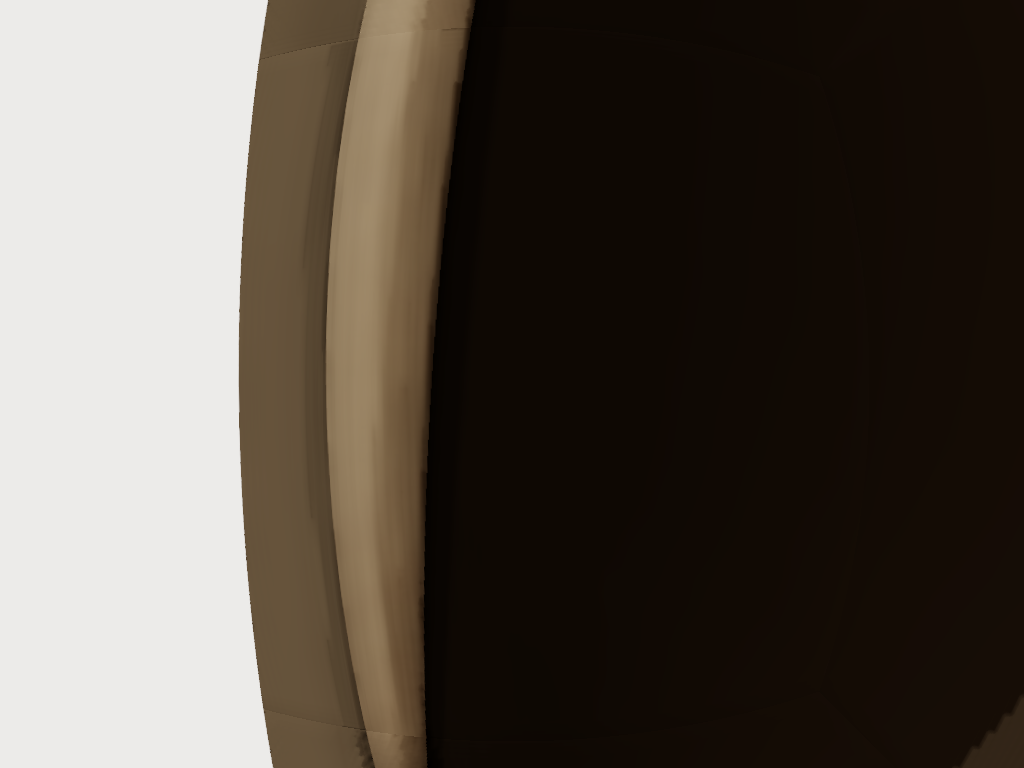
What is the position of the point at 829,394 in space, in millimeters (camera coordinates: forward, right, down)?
(65, 55, 2)

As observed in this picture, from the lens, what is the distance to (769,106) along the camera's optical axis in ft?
0.231

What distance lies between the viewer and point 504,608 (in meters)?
0.208

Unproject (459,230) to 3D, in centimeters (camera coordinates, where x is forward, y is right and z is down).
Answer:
(27.4, -3.3, -9.7)

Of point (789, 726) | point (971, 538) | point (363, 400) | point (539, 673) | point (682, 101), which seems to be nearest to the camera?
point (971, 538)

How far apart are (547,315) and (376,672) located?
0.456 metres

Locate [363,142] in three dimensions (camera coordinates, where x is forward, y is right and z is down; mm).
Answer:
(270, -101, -165)

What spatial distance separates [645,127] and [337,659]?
15.4 cm

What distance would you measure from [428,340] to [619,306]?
0.228m

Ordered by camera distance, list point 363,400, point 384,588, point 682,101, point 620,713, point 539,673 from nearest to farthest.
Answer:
point 682,101 < point 620,713 < point 539,673 < point 363,400 < point 384,588

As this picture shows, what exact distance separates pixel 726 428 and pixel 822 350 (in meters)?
0.028

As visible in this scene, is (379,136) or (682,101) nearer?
(682,101)

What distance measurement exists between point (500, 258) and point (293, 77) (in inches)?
7.55

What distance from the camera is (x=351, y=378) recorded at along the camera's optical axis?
0.319m

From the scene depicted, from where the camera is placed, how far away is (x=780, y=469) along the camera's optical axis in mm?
75

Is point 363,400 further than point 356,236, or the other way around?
point 363,400

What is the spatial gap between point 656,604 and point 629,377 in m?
0.062

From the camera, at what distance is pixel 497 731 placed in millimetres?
222

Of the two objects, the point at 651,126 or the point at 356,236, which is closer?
the point at 651,126

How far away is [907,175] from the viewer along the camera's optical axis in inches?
1.85

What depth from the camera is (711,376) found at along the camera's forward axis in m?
0.093

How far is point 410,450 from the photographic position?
0.354 m

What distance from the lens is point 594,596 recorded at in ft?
0.441
